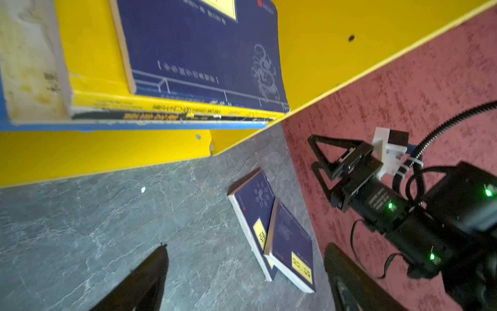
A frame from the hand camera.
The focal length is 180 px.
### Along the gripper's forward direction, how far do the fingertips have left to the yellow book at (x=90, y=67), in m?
0.038 m

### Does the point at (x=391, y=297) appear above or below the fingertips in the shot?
Below

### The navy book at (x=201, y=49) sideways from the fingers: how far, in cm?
Left: 3.5 cm

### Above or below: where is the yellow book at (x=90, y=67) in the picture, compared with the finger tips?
Above

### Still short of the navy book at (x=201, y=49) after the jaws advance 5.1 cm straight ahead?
Yes

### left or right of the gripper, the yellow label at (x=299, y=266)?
Right

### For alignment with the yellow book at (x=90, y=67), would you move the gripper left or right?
Left

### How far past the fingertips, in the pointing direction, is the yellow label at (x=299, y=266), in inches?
7.6 in

